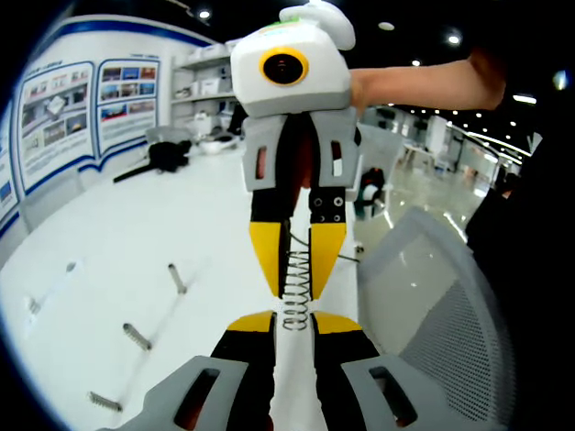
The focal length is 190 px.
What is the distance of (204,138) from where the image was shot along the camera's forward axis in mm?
1294

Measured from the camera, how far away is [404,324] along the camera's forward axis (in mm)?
204

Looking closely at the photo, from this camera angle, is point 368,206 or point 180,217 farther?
point 368,206

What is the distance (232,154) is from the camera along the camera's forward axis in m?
1.049

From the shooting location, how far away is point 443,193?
356.3 centimetres

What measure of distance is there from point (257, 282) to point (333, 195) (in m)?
0.236

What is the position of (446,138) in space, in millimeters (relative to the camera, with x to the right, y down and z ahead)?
(4733, -2344, 4045)

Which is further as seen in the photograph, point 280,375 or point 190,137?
point 190,137

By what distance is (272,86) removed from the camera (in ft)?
0.327

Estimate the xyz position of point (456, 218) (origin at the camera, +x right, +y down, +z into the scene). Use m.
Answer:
(3.345, 0.035, 2.785)

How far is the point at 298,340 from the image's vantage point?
217mm

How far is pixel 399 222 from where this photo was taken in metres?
0.294

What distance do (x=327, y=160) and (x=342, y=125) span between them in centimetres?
2.9

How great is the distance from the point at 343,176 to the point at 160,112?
9.491 feet

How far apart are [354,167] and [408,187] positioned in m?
4.327

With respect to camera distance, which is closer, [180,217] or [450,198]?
[180,217]

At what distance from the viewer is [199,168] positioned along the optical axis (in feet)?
2.624
